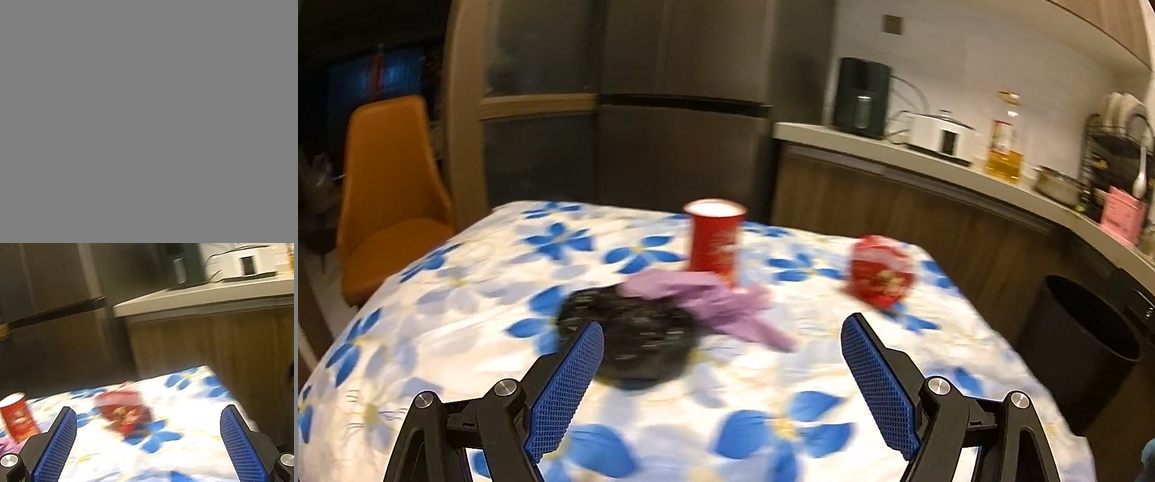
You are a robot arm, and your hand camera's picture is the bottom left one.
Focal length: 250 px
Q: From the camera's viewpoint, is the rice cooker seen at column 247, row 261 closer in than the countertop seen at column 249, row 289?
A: No
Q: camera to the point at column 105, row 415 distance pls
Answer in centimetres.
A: ~38.7 cm
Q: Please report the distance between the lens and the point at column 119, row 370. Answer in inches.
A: ~40.5 in
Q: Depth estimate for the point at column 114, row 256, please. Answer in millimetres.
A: ~1024 mm
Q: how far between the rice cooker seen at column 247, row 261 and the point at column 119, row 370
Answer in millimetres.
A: ~713 mm
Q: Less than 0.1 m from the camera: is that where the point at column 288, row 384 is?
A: No
